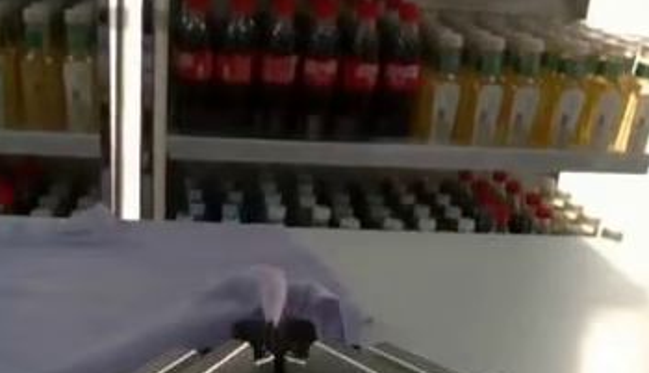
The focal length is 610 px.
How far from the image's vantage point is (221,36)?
1.001m

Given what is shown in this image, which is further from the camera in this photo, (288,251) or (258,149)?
(258,149)

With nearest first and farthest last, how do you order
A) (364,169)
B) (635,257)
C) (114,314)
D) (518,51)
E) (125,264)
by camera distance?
(114,314) → (125,264) → (635,257) → (518,51) → (364,169)

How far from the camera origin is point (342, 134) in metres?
1.083

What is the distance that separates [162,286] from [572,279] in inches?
12.48

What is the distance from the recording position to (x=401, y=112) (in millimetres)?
1093

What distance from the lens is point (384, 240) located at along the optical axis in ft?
1.729

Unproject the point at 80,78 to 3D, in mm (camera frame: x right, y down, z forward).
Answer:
(-403, -178, 964)

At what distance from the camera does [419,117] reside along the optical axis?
3.630 ft

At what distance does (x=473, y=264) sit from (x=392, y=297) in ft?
0.333

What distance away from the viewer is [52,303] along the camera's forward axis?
372 millimetres

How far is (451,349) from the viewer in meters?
0.380

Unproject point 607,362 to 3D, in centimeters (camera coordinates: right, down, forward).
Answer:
(17.1, 10.8, 39.0)

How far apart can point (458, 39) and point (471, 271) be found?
2.186 ft

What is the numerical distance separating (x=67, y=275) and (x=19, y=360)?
0.101m

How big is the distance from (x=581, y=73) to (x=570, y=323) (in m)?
0.796

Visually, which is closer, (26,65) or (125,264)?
(125,264)

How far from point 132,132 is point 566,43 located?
76.6 cm

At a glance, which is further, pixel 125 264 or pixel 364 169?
pixel 364 169

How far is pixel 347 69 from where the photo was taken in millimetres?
1045

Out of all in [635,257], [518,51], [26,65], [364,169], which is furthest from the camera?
[364,169]

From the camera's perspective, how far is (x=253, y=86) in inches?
40.88

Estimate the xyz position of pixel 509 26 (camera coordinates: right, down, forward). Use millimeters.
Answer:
(352, -308, 1222)
